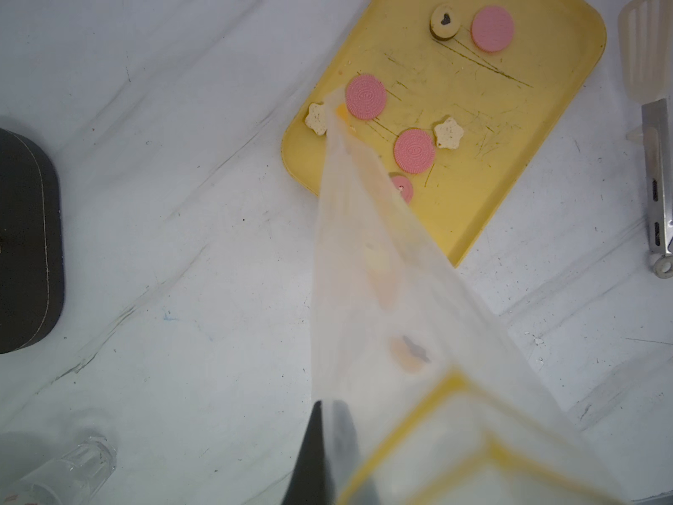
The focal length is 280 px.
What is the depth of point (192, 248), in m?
0.299
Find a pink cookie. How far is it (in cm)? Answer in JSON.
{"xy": [492, 27], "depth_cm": 28.9}
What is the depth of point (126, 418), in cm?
30.4
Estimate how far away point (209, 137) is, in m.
0.295
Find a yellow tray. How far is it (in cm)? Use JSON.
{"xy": [506, 93], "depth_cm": 29.5}
